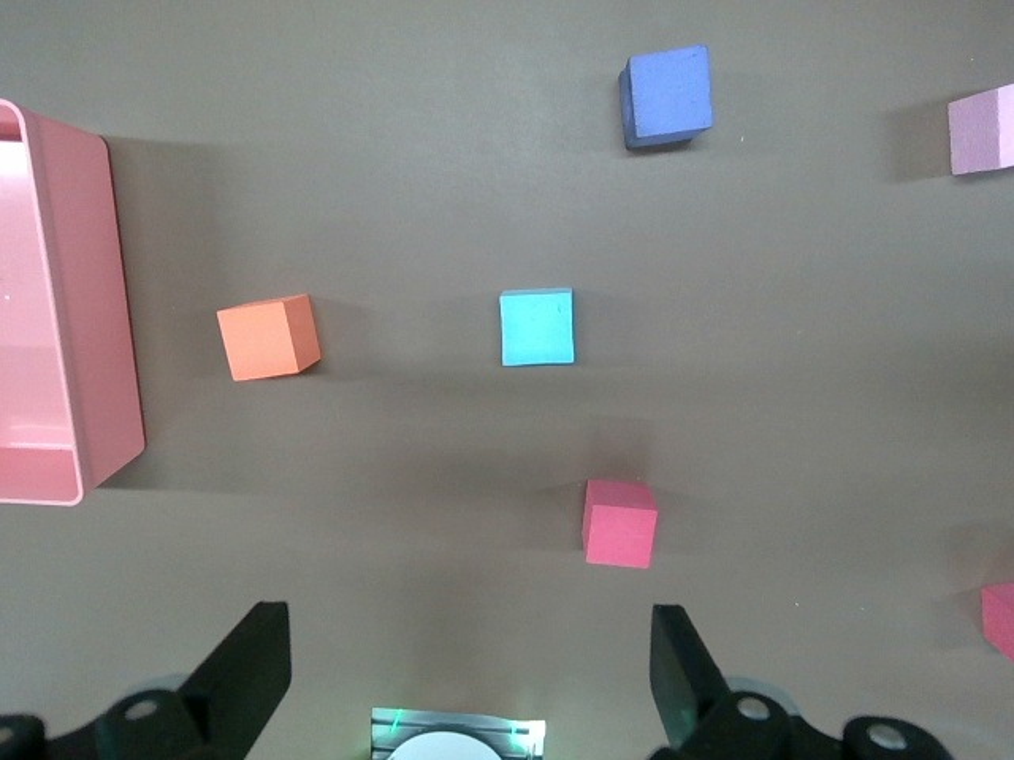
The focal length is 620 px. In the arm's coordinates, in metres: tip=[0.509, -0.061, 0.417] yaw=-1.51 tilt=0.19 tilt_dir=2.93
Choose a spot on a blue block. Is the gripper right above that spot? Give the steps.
Blue block: pixel (536, 317)
Spot straight below the gripper: (521, 342)
Gap right in the picture ~ 0.012 m
Gap up in the picture ~ 0.021 m
Picture right, in the arm's axes = (cos(yaw), sin(yaw)) = (cos(-1.51), sin(-1.51)) = (0.061, -0.998)
Picture up, in the arm's axes = (-sin(yaw), cos(yaw)) = (0.998, 0.061)
Move = gap right * picture right + gap up * picture up = 0.012 * (0.061, -0.998) + 0.021 * (0.998, 0.061) = (0.022, -0.011) m
New position = tip + move = (0.509, -0.061) + (0.022, -0.011) = (0.531, -0.072) m
Distance to move = sqrt(0.022**2 + (-0.011)**2) = 0.025 m
Lined up (within 0.02 m)? 0.025 >= 0.02, so no
